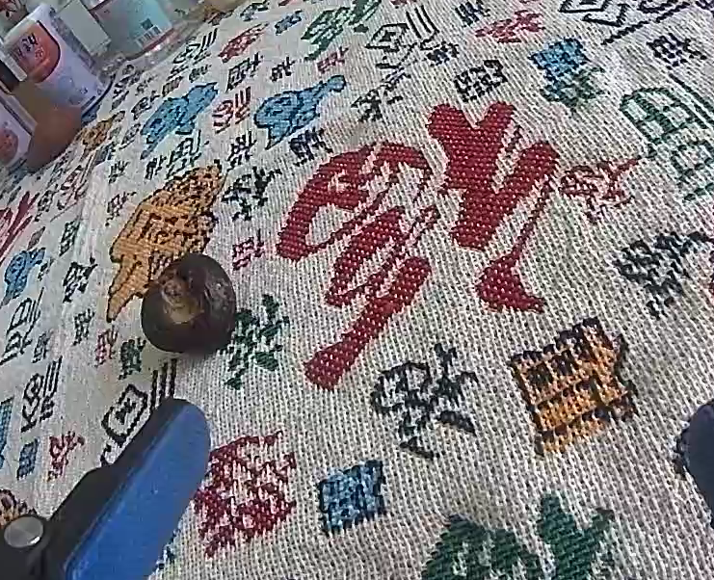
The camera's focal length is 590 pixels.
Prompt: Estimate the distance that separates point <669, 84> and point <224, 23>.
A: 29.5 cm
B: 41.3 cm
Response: B: 41.3 cm

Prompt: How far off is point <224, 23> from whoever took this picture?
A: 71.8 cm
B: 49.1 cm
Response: B: 49.1 cm

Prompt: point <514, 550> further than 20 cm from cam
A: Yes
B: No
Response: B: No

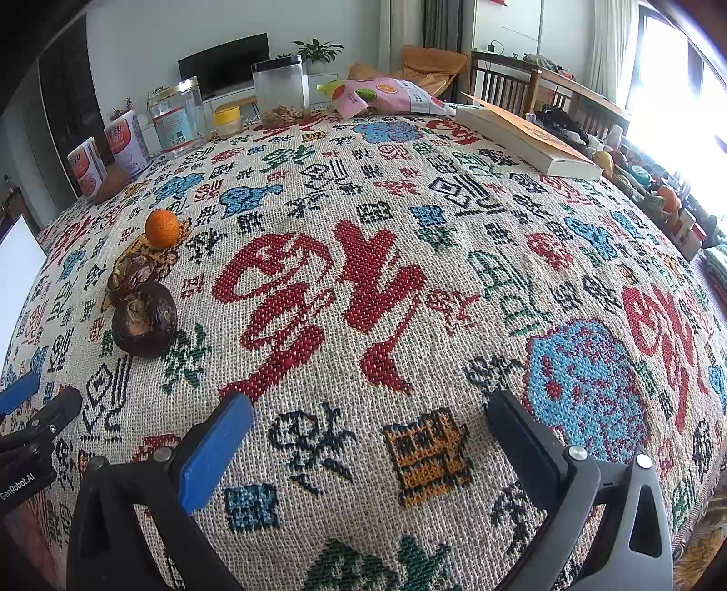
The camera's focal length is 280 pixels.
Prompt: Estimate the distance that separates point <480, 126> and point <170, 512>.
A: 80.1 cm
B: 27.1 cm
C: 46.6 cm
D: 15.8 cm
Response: C: 46.6 cm

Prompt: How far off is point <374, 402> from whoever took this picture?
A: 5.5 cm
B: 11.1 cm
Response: B: 11.1 cm

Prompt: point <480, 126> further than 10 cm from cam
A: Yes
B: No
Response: A: Yes

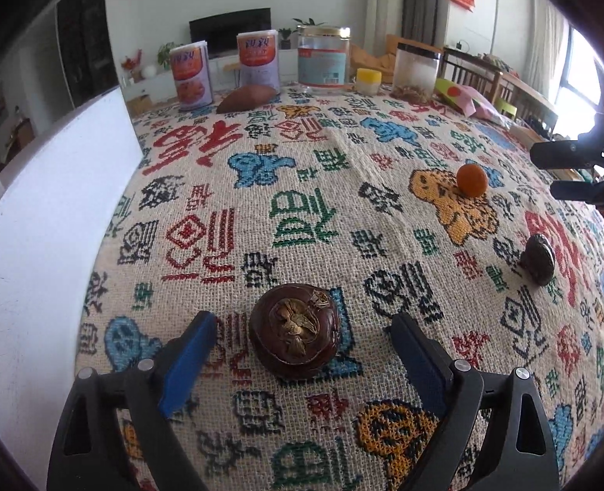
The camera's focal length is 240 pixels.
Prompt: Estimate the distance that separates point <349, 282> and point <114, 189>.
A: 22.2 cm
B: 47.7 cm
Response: A: 22.2 cm

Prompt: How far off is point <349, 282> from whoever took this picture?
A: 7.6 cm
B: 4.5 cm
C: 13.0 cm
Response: C: 13.0 cm

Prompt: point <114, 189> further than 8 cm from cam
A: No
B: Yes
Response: B: Yes

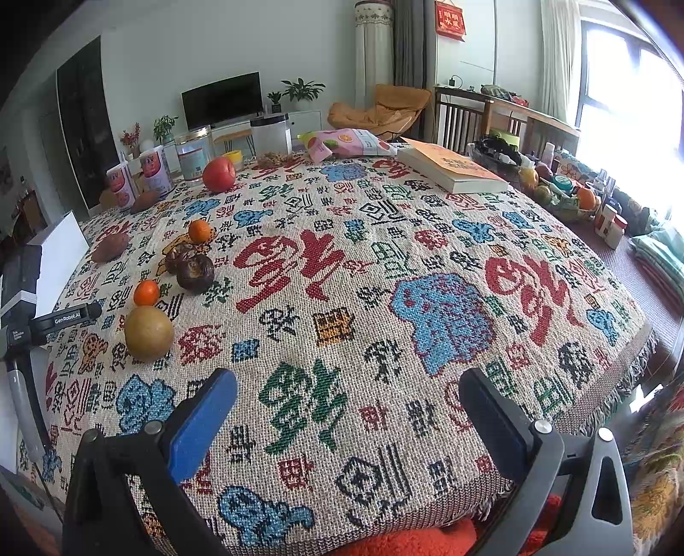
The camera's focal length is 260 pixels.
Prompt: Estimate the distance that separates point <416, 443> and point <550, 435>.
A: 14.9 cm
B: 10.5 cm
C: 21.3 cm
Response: B: 10.5 cm

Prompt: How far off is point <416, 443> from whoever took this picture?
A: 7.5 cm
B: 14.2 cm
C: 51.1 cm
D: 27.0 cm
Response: B: 14.2 cm

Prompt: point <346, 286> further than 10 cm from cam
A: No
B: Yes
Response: B: Yes

